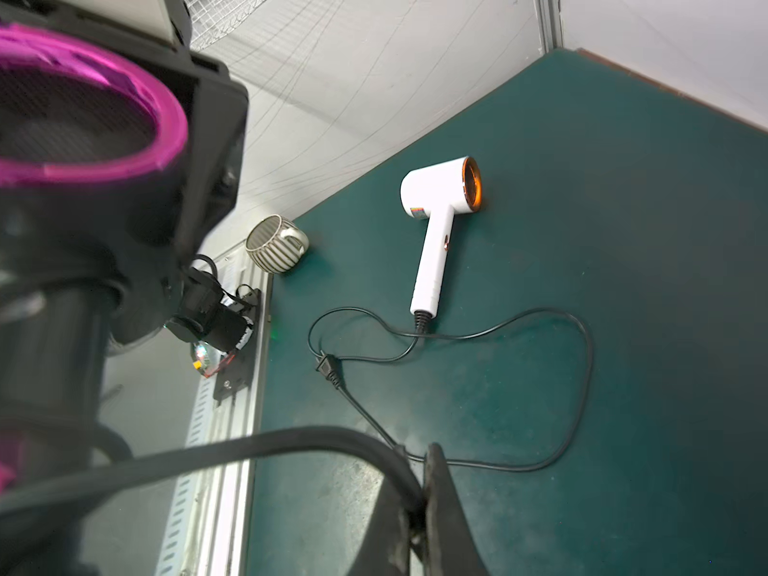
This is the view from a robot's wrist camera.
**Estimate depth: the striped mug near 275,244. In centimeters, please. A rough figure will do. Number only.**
60

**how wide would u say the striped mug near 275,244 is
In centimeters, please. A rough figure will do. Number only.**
11

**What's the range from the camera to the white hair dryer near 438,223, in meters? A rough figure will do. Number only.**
0.48

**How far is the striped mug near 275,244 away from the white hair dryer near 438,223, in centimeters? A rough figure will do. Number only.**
32

